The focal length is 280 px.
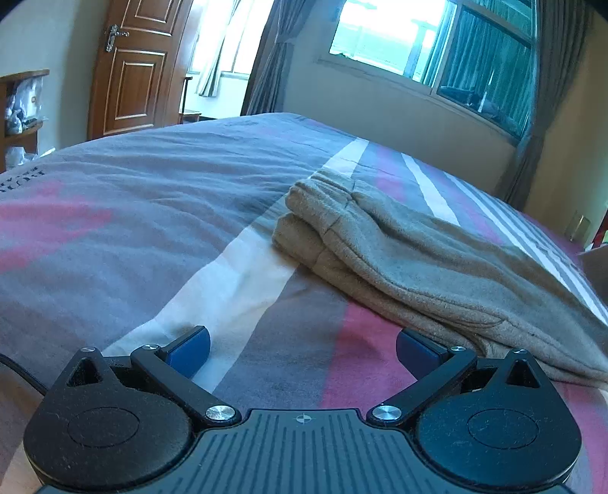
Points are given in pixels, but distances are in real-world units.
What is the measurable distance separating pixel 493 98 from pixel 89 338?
2.400 metres

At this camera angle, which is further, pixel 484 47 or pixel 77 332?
pixel 484 47

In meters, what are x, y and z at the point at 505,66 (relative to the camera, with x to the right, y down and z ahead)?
(1.529, -1.464, 1.347)

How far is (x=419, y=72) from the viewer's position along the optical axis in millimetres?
1563

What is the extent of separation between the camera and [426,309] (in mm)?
165

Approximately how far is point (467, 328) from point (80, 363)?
0.205m

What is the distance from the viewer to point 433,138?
1.604 metres

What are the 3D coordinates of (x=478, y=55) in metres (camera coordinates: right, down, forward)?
(1.314, -1.540, 1.407)

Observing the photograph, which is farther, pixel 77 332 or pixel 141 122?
pixel 141 122

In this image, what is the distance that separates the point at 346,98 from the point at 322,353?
5.956 ft

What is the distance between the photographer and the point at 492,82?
4.805 feet

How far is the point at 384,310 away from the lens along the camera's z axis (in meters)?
0.174

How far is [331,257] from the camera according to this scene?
0.194 metres

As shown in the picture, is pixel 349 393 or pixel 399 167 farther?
pixel 399 167

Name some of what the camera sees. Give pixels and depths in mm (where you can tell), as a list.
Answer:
- striped bed cover (152,228)
- shelf (18,137)
- wooden door (133,68): 1186 mm

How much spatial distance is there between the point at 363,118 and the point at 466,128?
722 mm

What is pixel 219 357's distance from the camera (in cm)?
12.6

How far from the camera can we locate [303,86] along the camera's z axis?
62.62 inches
